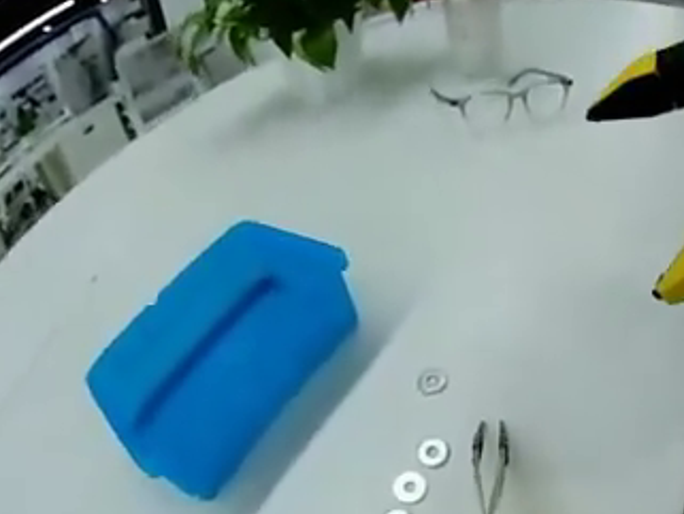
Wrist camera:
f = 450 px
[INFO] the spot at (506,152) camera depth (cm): 41
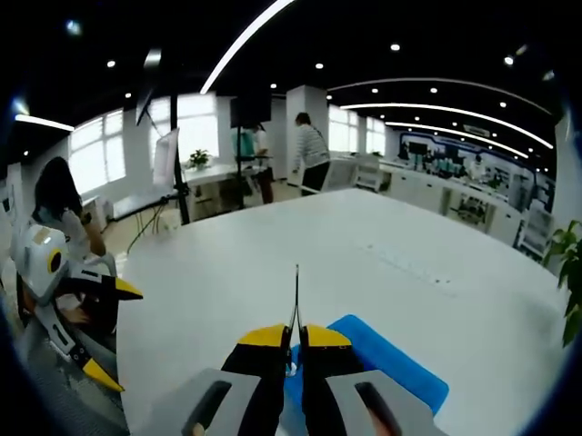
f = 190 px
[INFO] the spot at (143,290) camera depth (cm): 30
